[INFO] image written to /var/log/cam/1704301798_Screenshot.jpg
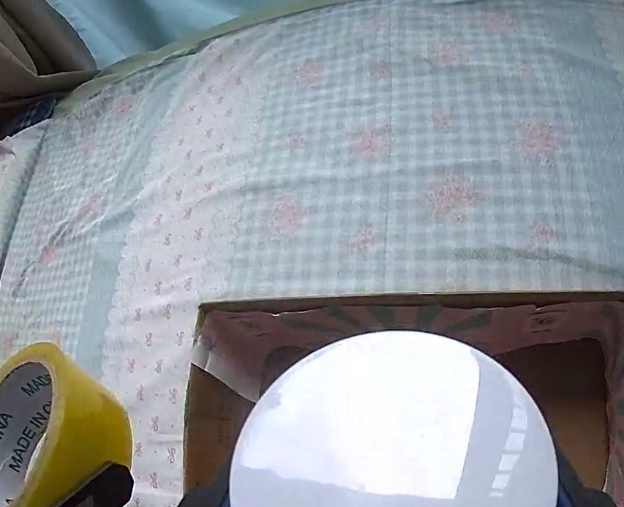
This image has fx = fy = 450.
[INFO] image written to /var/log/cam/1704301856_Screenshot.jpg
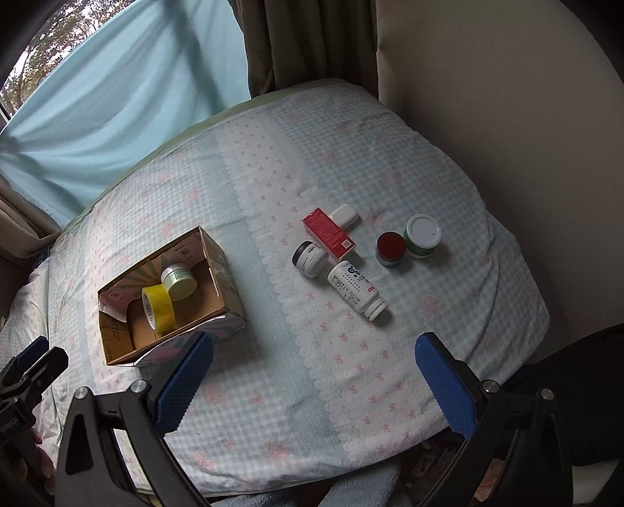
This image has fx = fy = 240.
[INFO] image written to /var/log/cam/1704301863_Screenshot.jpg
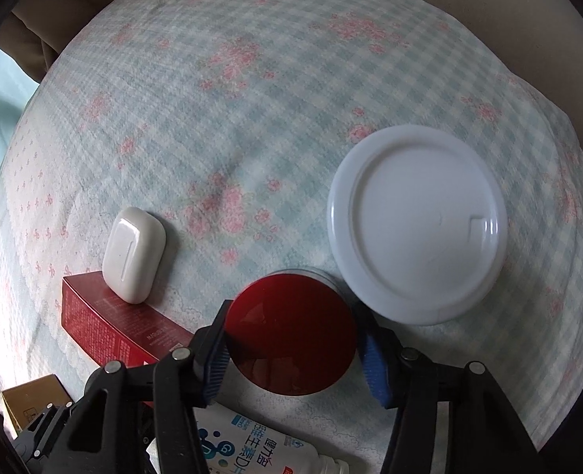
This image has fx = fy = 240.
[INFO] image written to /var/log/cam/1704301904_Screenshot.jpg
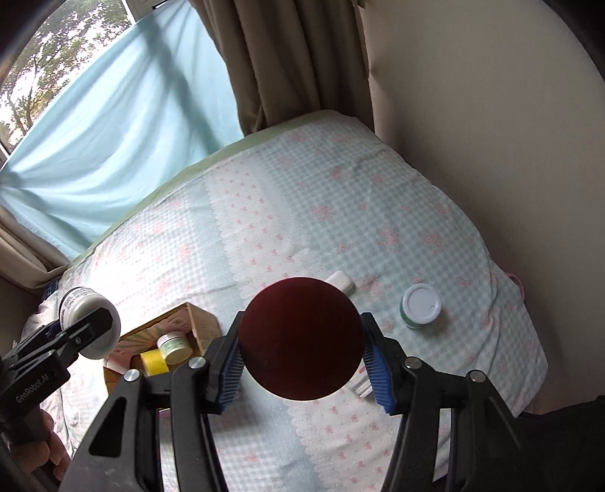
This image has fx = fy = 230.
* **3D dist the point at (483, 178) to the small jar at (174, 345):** 32 in
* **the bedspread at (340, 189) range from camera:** 21 in
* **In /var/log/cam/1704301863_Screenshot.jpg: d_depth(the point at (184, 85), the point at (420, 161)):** 3 in
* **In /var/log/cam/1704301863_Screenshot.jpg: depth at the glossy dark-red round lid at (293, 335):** 3 in
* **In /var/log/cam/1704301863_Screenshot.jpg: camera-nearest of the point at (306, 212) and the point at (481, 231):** the point at (481, 231)
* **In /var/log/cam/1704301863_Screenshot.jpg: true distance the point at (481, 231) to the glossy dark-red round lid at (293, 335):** 3 in
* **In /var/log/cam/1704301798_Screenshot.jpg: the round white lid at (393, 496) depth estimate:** 3 in
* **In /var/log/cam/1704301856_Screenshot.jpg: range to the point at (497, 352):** 13 in
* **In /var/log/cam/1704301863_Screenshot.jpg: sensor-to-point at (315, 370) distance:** 3 in
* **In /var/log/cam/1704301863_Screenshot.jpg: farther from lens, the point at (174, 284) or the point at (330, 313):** the point at (174, 284)
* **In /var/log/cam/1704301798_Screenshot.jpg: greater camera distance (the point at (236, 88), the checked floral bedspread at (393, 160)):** the point at (236, 88)
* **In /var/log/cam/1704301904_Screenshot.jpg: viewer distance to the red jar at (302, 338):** 3 in
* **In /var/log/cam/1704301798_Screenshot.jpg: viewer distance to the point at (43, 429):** 8 in
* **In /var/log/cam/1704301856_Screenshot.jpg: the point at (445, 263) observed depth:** 16 in
